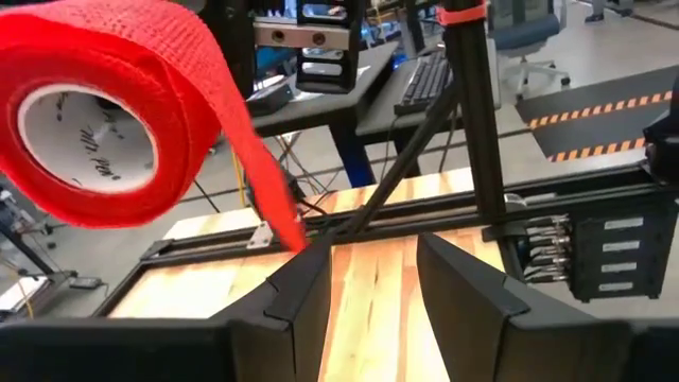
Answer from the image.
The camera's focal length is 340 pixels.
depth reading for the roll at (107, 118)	9.3 cm
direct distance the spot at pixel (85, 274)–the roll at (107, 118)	339.5 cm
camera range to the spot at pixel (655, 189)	46.6 cm
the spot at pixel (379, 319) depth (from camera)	46.3 cm
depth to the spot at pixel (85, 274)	274.5 cm
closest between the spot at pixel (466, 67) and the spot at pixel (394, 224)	the spot at pixel (466, 67)
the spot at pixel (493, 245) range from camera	50.7 cm
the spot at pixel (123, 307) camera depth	68.1 cm
